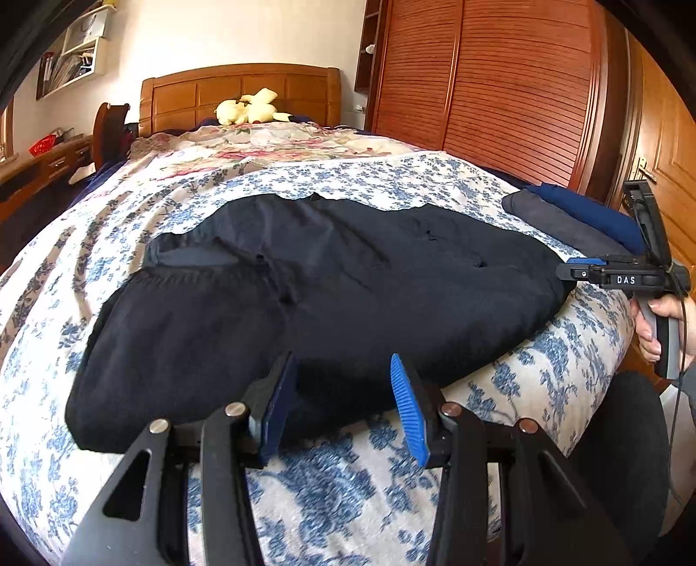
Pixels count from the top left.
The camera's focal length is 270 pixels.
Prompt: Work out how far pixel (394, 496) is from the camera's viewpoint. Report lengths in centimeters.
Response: roughly 11.0 centimeters

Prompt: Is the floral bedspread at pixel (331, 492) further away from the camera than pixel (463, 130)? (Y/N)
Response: N

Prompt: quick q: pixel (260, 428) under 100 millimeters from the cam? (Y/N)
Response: Y

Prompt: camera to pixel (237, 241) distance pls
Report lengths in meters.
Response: roughly 0.270 meters

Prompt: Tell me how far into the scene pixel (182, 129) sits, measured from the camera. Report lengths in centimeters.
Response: roughly 125.6 centimeters

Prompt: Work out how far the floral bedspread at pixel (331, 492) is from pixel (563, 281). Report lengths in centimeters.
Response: roughly 30.1 centimeters

